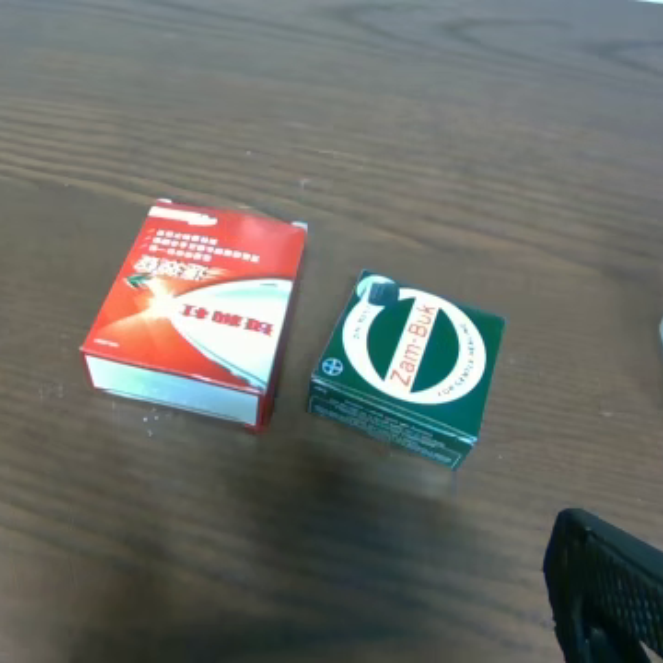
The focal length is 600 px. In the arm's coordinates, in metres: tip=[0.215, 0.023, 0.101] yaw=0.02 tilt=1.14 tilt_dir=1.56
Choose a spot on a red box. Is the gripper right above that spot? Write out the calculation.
Red box: pixel (181, 352)
Spot straight below the gripper: below the picture
Gap right in the picture ≈ -0.020 m
Gap up in the picture ≈ 0.099 m
Picture right, in the arm's axes = (cos(yaw), sin(yaw)) = (cos(0.02), sin(0.02)) = (1.000, 0.020)
Picture up, in the arm's axes = (-sin(yaw), cos(yaw)) = (-0.020, 1.000)
Move = gap right * picture right + gap up * picture up = -0.020 * (1.000, 0.020) + 0.099 * (-0.020, 1.000) = (-0.022, 0.099) m
New position = tip + move = (0.215, 0.023) + (-0.022, 0.099) = (0.193, 0.122) m
Length of the move = sqrt((-0.022)^2 + 0.099^2) = 0.101 m
Lined up (within 0.02 m)? 0.101 >= 0.02, so no
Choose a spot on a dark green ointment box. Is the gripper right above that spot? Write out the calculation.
Dark green ointment box: pixel (406, 361)
Spot straight below the gripper: below the picture
Gap right in the picture ≈ 0.065 m
Gap up in the picture ≈ 0.101 m
Picture right, in the arm's axes = (cos(yaw), sin(yaw)) = (cos(0.02), sin(0.02)) = (1.000, 0.020)
Picture up, in the arm's axes = (-sin(yaw), cos(yaw)) = (-0.020, 1.000)
Move = gap right * picture right + gap up * picture up = 0.065 * (1.000, 0.020) + 0.101 * (-0.020, 1.000) = (0.063, 0.102) m
New position = tip + move = (0.215, 0.023) + (0.063, 0.102) = (0.278, 0.125) m
Length of the move = sqrt(0.063^2 + 0.102^2) = 0.120 m
Lined up (within 0.02 m)? 0.120 >= 0.02, so no
